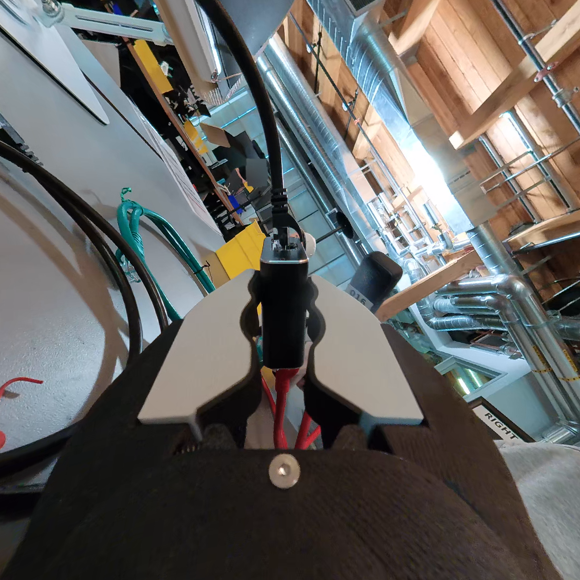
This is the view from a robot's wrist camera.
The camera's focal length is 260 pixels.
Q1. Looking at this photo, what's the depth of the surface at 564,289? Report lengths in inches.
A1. 113.7

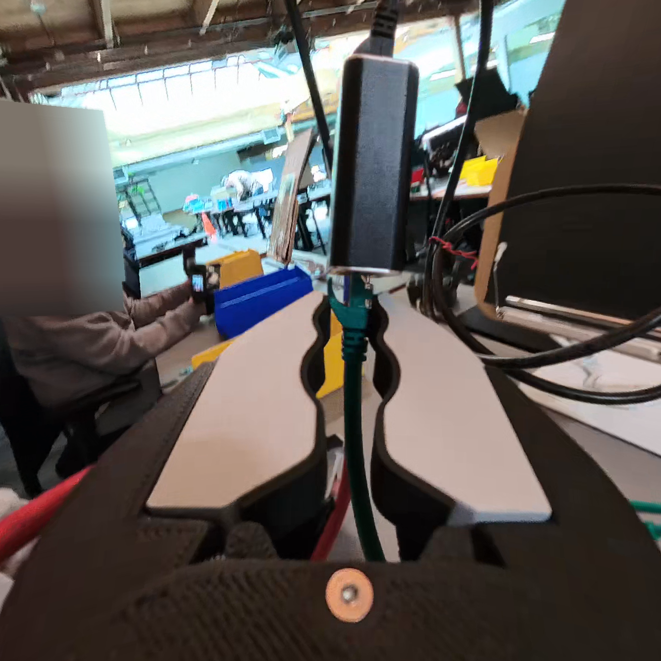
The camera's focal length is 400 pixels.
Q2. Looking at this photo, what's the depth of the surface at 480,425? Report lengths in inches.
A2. 3.1

